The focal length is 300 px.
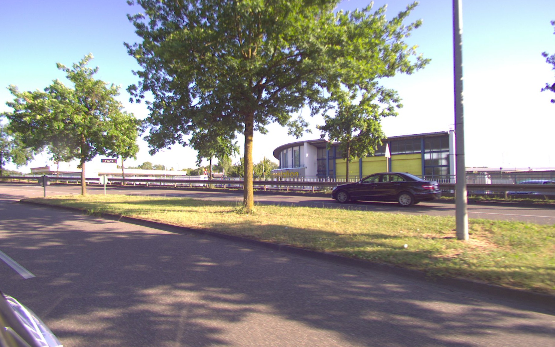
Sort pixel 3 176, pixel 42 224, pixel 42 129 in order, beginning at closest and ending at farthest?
pixel 42 224 → pixel 42 129 → pixel 3 176

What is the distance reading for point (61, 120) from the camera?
664 inches

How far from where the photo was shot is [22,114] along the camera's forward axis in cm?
1500

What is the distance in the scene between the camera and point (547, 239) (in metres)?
5.99

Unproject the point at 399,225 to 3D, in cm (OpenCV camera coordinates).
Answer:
(300, 125, 747)

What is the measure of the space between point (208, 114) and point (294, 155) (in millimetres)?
27258

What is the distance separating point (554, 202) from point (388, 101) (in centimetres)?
937

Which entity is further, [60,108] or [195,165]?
[195,165]

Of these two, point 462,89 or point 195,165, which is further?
point 195,165

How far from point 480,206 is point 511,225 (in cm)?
593

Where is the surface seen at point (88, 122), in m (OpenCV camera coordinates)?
(-10.19, -2.67, 15.84)

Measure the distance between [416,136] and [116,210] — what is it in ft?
90.5

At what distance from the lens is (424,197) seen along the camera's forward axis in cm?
1231

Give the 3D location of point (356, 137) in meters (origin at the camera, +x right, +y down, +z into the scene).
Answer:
(4.95, -2.16, 18.86)

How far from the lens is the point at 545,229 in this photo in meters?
6.73

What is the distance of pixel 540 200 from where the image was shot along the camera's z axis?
1264cm

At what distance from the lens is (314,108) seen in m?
8.54

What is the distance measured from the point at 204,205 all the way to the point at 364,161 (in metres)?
24.3

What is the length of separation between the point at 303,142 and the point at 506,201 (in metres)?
22.9

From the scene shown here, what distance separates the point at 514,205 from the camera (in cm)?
1274

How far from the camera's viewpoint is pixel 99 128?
51.6 ft

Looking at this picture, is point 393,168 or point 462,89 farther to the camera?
point 393,168

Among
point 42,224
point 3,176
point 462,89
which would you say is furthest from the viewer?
point 3,176
